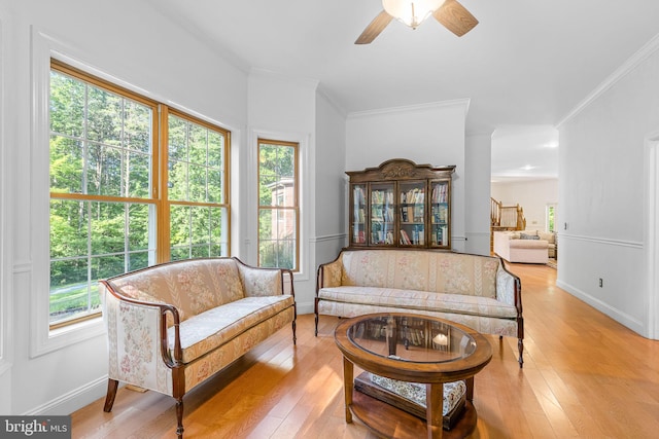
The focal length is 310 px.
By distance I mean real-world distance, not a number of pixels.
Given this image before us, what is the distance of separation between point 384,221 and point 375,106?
1.69 m

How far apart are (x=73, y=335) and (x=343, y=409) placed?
171 centimetres

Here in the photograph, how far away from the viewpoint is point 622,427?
5.68 ft

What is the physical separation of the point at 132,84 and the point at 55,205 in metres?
1.00

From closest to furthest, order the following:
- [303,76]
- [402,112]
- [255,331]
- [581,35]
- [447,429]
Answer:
[447,429], [255,331], [581,35], [303,76], [402,112]

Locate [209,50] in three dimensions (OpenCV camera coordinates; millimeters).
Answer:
(-1157, -1628, 2977)

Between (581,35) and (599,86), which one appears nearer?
(581,35)

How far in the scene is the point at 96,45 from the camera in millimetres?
2016

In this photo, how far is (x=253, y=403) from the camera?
196cm

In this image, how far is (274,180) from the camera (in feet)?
12.3

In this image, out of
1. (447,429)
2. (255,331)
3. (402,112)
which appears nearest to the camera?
(447,429)

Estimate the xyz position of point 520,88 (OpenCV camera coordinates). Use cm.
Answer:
(238, -163, 385)

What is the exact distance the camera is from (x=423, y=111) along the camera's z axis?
446cm

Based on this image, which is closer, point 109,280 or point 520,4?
point 109,280

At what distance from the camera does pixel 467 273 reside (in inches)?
126

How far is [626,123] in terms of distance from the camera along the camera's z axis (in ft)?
11.1

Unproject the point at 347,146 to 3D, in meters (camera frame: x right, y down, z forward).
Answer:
(0.28, -1.15, 4.86)

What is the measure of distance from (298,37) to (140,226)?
7.02 ft

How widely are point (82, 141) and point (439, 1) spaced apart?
94.8 inches

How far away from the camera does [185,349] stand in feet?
5.56

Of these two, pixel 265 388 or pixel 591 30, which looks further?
pixel 591 30

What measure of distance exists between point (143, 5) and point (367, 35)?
1711 millimetres

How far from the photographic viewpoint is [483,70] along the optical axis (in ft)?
11.2
